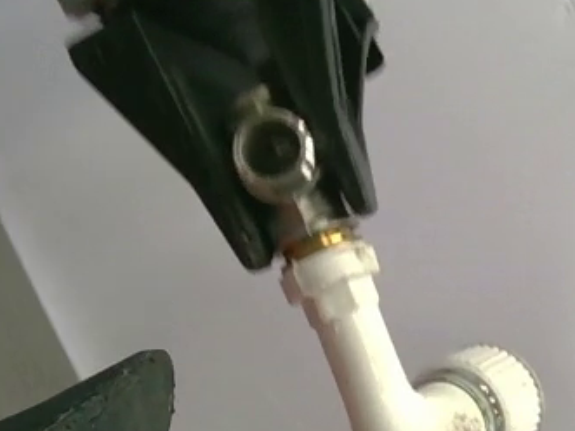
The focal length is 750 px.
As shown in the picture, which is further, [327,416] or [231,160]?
[327,416]

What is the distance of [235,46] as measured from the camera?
0.227 metres

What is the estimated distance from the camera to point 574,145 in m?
0.642

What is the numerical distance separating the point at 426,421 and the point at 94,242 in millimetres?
613

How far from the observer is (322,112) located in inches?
7.72

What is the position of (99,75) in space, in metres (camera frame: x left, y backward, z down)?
(0.049, -0.216, -0.037)

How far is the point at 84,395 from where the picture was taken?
119 millimetres

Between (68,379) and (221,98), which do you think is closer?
(221,98)

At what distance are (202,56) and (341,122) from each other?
1.96 inches

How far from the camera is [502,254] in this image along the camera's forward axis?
64.8 cm

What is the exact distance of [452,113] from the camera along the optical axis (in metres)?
0.679

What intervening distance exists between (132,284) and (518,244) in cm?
36.8

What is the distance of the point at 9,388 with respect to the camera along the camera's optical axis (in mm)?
631

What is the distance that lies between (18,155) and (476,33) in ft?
1.529

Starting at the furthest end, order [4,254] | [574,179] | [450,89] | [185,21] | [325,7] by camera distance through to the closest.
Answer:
[4,254] → [450,89] → [574,179] → [185,21] → [325,7]

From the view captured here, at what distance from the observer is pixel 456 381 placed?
0.703ft

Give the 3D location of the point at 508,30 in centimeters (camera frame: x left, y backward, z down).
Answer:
(-20.1, -67.4, -16.8)

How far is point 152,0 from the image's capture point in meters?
0.215

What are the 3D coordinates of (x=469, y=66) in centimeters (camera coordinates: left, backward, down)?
(-16.7, -68.0, -13.5)

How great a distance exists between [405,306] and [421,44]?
0.242 m

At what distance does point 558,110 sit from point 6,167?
541 millimetres

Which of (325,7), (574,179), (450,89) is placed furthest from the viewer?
(450,89)
